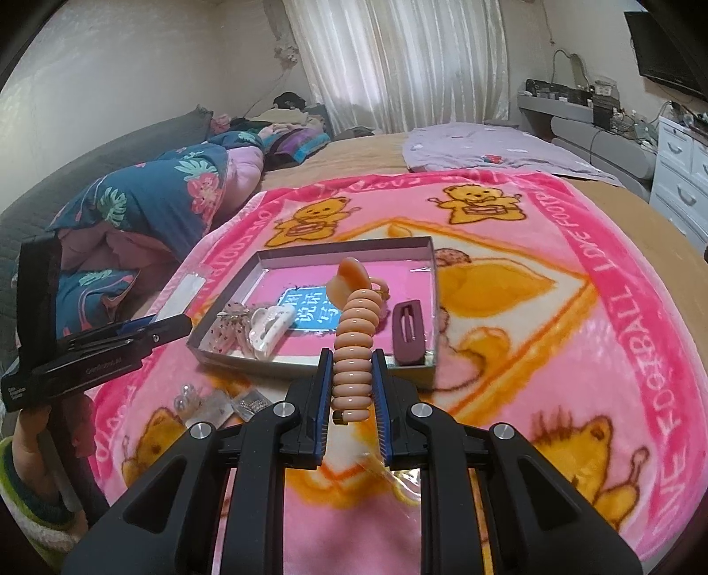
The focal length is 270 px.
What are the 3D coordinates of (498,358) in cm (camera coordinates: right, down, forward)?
(15.0, 7.0, 24.2)

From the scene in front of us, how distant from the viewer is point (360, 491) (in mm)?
172

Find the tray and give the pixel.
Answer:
(432, 305)

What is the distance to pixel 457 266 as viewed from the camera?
14.67 inches

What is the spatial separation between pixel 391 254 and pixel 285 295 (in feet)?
0.57

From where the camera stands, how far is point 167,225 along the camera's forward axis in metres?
0.51

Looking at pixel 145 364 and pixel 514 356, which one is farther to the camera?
pixel 145 364

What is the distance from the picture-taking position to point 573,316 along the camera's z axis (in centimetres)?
24.8

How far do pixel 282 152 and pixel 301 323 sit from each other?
3.795ft

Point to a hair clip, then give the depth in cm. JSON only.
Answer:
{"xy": [409, 327], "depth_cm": 27.3}

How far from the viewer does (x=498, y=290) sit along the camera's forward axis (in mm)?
315

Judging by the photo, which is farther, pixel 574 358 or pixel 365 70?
pixel 365 70

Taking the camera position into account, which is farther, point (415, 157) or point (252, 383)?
point (415, 157)

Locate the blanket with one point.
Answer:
(598, 354)

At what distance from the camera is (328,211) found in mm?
625

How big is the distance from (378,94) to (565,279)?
102.42 inches

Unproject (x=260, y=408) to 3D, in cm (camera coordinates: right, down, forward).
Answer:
(-8.7, 11.3, 23.4)

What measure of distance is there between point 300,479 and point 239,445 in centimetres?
17.0

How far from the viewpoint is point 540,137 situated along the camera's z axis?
74.61 inches

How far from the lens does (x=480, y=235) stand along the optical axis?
41.9 cm
